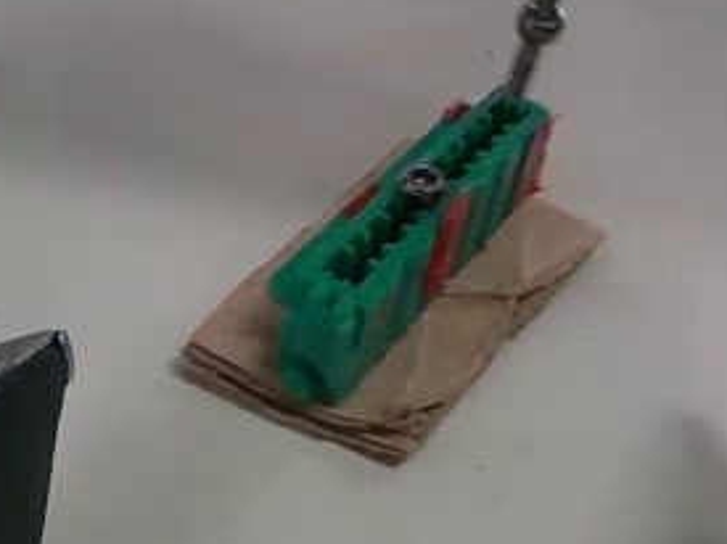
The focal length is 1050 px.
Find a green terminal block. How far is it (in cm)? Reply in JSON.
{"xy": [358, 283], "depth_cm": 10.7}
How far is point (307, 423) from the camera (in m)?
0.105
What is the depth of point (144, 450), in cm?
10.0
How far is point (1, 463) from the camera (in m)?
0.083
